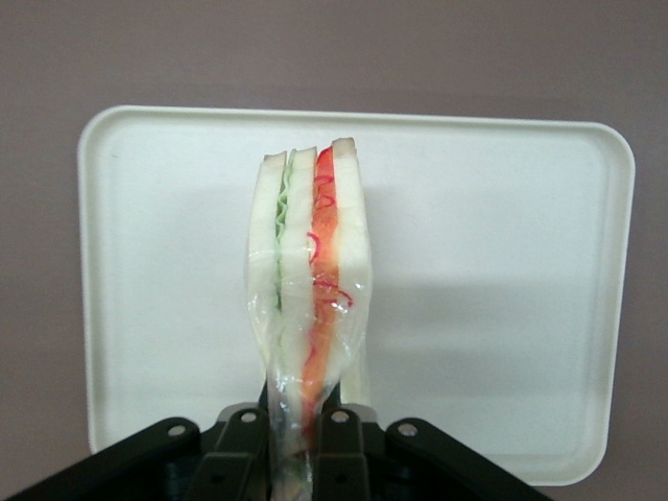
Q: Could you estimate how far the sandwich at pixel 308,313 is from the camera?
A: approximately 13.4 centimetres
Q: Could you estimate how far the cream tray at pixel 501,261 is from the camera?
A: approximately 29.3 centimetres
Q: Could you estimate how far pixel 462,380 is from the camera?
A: approximately 30.1 centimetres
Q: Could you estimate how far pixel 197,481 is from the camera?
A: approximately 8.5 centimetres
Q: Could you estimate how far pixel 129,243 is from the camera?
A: approximately 28.5 centimetres
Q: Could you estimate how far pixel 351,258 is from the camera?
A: approximately 13.8 centimetres
